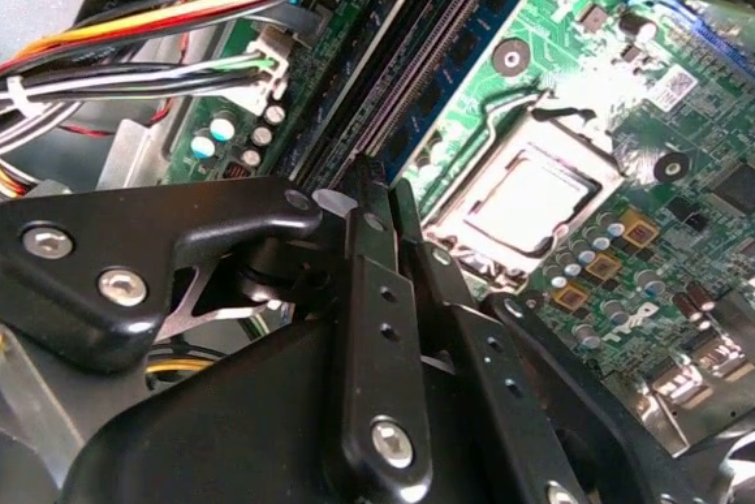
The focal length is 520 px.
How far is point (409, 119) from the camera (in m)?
0.167
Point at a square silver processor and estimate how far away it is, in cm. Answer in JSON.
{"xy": [544, 177], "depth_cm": 18.0}
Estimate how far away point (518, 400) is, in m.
0.084
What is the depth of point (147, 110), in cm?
18.5
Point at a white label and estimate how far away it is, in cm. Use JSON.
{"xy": [678, 82], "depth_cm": 16.5}
